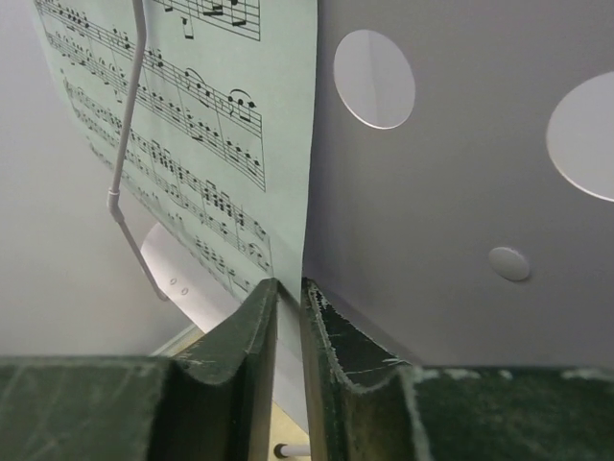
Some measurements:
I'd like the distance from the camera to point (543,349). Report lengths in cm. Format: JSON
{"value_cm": 9.1}
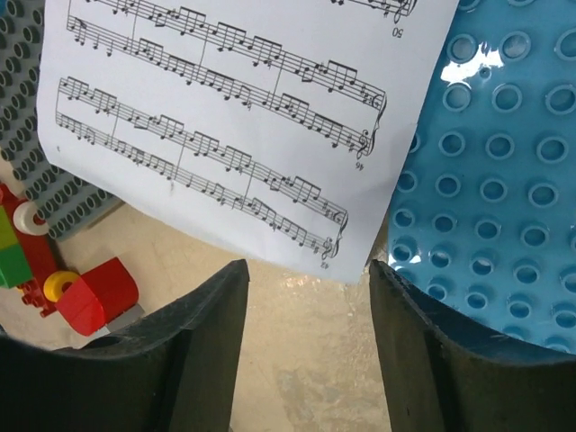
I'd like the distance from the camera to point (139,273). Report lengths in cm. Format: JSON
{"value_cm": 30.3}
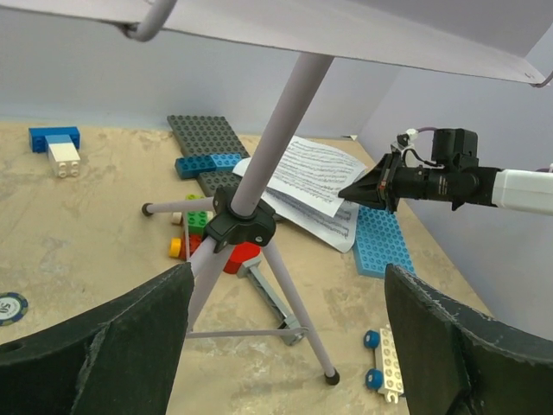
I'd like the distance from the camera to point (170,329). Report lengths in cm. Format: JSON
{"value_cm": 12.5}
